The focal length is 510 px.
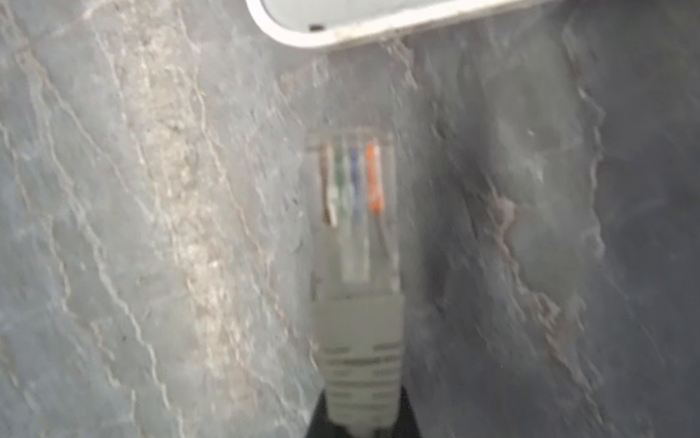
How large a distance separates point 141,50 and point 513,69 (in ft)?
0.267

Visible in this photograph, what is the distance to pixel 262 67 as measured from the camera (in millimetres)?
108

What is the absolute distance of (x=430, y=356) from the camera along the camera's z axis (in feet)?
0.402

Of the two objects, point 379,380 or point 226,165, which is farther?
point 226,165

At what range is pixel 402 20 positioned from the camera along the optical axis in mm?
84

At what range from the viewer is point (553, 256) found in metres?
0.115

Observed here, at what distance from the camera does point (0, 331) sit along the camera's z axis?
12.8 cm

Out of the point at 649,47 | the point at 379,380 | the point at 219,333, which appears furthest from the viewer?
the point at 219,333

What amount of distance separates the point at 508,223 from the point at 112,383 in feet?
0.324

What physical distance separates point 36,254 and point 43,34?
48 mm

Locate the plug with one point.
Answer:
(357,223)

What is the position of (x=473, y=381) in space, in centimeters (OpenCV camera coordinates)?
(2.8, 3.4, 12.3)

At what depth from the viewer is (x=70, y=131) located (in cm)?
11.4

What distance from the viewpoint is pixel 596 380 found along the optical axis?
4.79 inches

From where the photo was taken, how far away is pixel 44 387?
0.428 ft

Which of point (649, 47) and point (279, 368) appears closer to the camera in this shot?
point (649, 47)

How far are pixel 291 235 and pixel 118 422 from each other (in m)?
0.061

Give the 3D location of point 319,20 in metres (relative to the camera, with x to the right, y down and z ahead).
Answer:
(-0.005, -0.032, 0.084)
